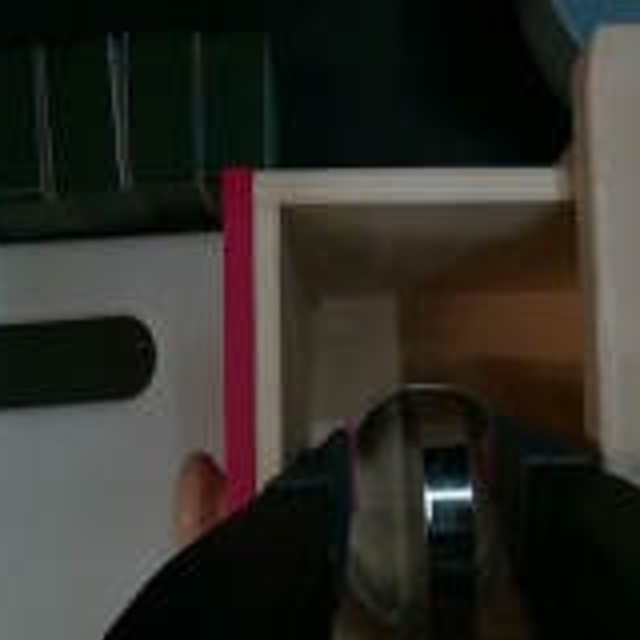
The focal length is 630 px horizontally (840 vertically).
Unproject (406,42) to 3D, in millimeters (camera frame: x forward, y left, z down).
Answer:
(236, -32, -77)

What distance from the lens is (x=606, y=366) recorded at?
4.48 inches

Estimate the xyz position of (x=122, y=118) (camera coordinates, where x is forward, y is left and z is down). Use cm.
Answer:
(20.5, 6.0, -4.6)

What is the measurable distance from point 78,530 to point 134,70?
11.6 centimetres

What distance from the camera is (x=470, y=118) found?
0.765 feet

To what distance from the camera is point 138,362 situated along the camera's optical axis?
0.23m

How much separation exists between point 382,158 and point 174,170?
7.4 cm

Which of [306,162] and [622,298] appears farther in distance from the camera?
[306,162]

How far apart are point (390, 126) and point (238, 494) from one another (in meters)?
0.14

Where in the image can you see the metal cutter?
[426,534]

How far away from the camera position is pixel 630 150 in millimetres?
118

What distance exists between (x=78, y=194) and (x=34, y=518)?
0.278ft

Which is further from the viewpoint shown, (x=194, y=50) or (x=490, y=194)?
(x=194, y=50)

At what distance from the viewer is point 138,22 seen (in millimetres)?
236

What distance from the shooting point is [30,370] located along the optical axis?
0.740ft

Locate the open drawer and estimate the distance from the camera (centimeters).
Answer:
[250,394], 12.6 centimeters

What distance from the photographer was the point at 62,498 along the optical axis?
222 mm

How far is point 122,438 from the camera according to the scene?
8.81 inches
